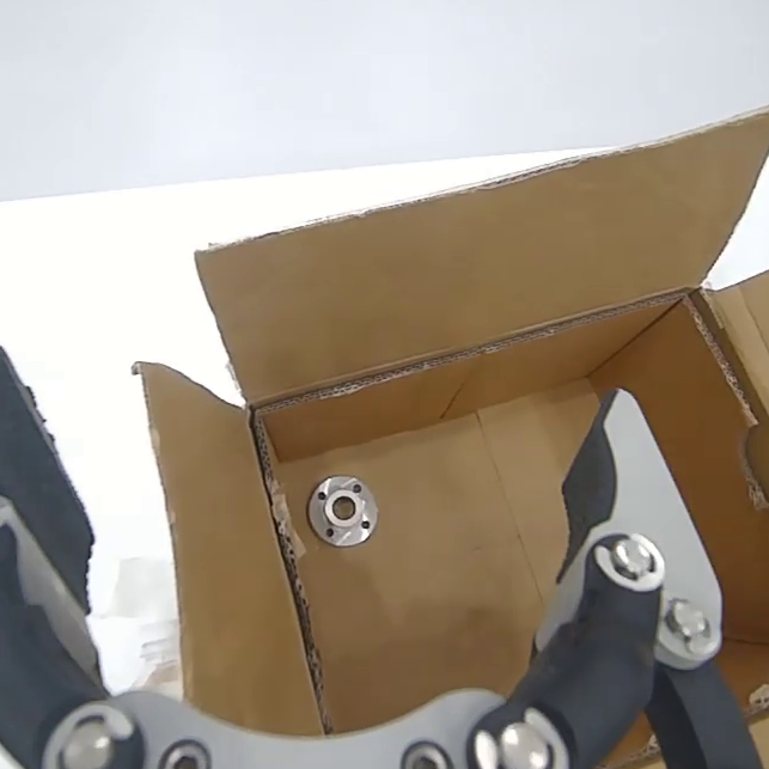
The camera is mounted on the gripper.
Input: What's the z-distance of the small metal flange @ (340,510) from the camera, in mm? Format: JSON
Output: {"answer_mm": 474}
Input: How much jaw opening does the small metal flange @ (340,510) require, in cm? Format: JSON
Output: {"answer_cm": 5.7}
